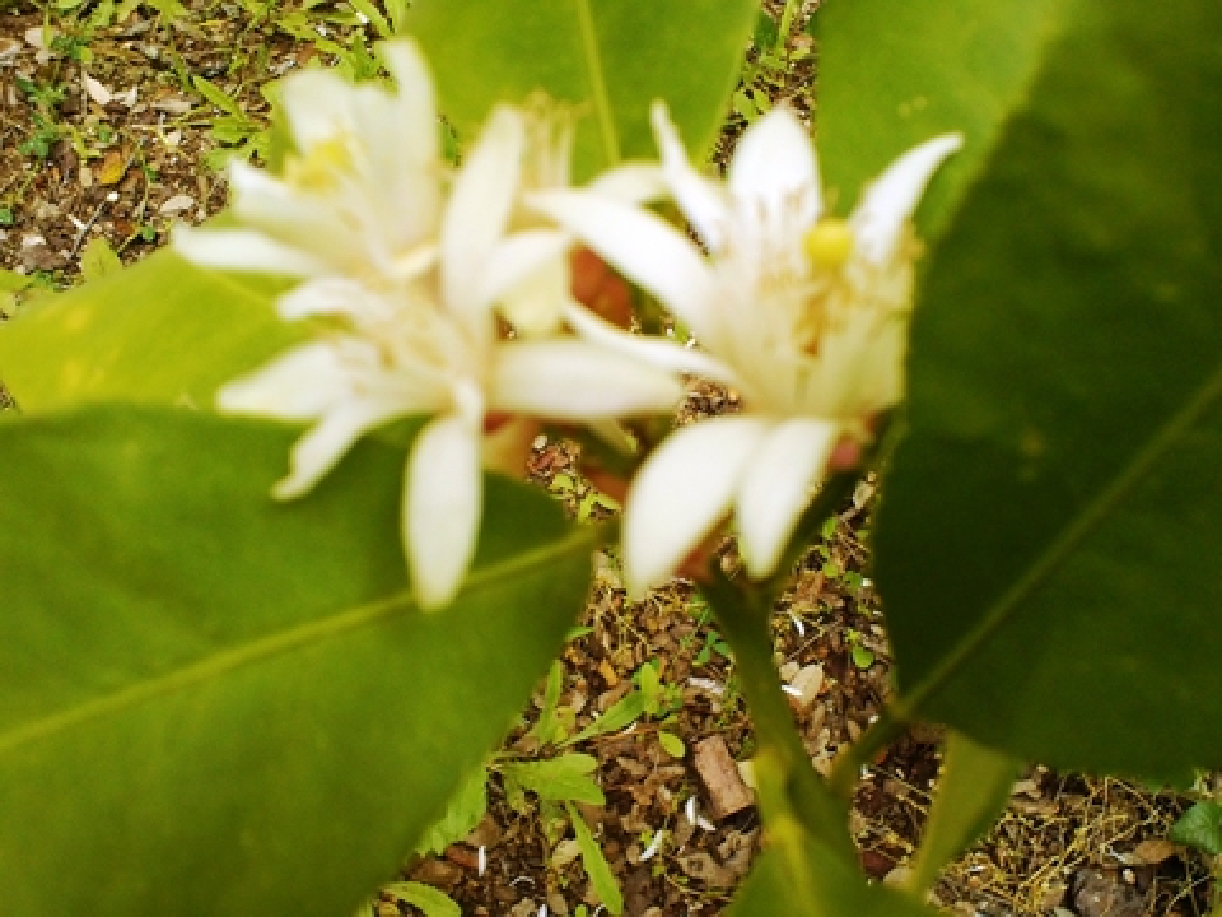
[request] If I'm looking through this camera, how far away is the plant stem at (775, 722)?
[reply] 198 mm from the camera.
[request] How far does the camera sit from the white petal at (406, 151)?
[reply] Depth: 186 mm.
[request] How far away from the viewer does the spot at pixel (296, 780) sit?
[reply] 188 mm or so.
[request] What's the distance between the white petal at (406, 151) and the plant stem at (775, 722)?
[reply] I'd say 65 mm.
[request] Say whether the spot at pixel (810, 441) is located less than 100 mm from the camera that shot this.
[reply] nope
[request] From the camera, how far is the spot at pixel (189, 574)?
[reply] Depth: 186 mm.
